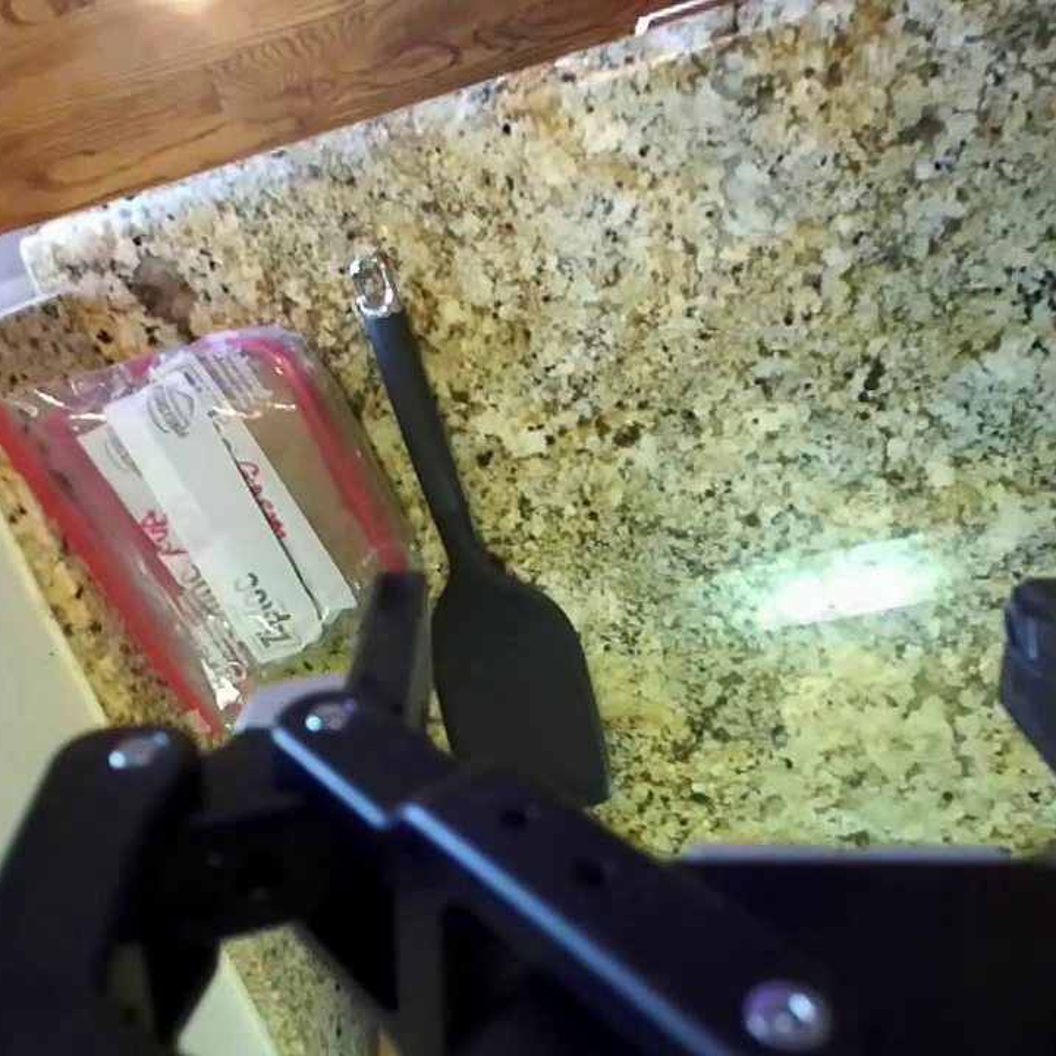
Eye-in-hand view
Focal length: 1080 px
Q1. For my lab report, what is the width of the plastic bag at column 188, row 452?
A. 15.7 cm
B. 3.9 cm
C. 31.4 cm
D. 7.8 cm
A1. A. 15.7 cm

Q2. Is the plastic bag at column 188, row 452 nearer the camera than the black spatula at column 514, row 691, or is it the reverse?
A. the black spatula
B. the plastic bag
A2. B. the plastic bag

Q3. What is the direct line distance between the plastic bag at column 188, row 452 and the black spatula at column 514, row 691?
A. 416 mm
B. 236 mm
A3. B. 236 mm

